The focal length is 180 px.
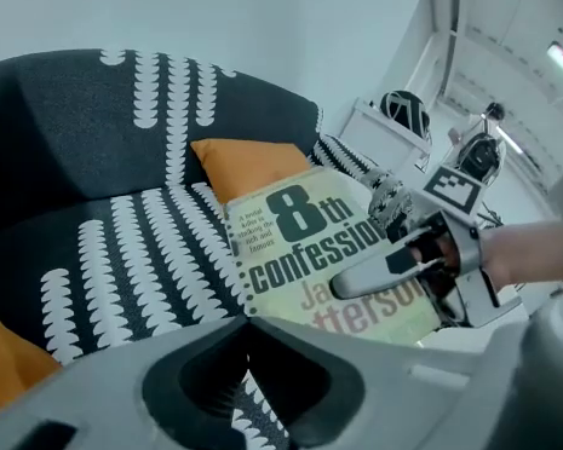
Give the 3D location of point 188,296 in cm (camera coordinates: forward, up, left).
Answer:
(23.0, -10.6, 13.2)

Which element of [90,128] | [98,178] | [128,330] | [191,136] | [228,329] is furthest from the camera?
[191,136]

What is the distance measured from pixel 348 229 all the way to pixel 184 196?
1.188ft

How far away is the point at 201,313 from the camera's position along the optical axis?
0.222m

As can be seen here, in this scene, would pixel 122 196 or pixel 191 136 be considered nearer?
pixel 122 196

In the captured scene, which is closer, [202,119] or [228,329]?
[228,329]

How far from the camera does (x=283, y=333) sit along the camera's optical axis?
0.079 metres

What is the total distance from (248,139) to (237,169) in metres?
0.162

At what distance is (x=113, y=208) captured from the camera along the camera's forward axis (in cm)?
27.0

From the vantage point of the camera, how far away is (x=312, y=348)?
2.57 inches

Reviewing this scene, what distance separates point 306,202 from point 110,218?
0.353 m

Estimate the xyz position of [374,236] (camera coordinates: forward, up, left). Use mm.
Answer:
(194, -12, -102)

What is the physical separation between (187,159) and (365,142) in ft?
3.490

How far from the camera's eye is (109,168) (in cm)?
25.0

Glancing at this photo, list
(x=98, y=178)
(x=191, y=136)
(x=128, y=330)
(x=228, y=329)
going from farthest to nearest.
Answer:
(x=191, y=136) > (x=98, y=178) > (x=128, y=330) > (x=228, y=329)

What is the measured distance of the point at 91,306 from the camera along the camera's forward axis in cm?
14.3

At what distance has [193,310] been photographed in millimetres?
221

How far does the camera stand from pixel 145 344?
0.055 meters

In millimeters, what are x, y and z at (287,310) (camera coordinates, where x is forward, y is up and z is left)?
(162, -80, -7)

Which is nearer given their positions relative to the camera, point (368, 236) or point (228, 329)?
point (228, 329)

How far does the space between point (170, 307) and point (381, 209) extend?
733 mm

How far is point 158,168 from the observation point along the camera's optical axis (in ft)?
1.098

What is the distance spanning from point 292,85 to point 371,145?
68.1 cm
